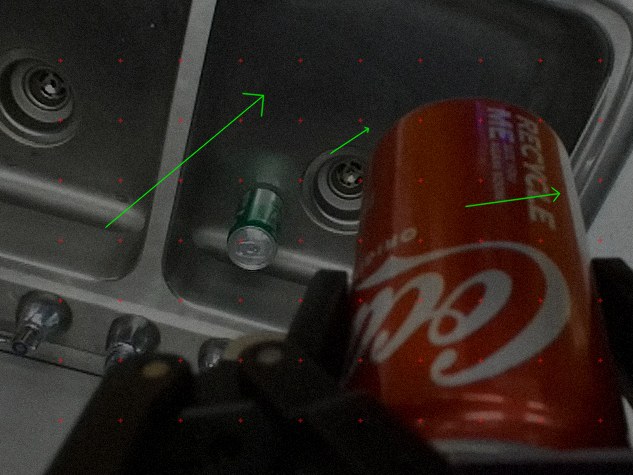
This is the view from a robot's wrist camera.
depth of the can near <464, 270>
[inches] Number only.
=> 5.4
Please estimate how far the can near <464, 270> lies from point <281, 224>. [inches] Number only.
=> 28.3
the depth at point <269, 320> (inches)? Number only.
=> 31.7
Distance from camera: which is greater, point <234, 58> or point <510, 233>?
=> point <234, 58>
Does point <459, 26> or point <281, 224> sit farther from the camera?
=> point <281, 224>
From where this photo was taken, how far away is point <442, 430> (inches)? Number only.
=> 4.7
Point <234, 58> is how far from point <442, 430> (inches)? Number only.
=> 26.8
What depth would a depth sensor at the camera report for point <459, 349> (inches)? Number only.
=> 5.0
